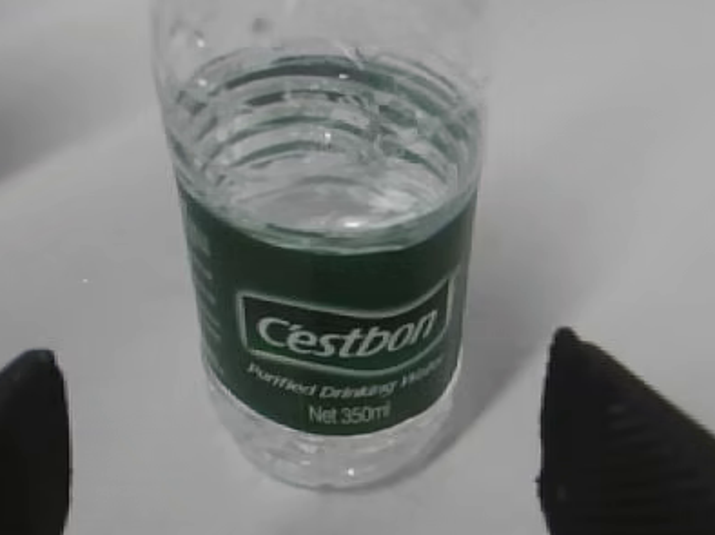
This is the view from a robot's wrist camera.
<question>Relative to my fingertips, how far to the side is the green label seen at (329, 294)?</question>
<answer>0.5 cm to the right</answer>
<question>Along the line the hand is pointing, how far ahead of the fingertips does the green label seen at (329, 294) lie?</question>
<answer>about 3.7 cm</answer>
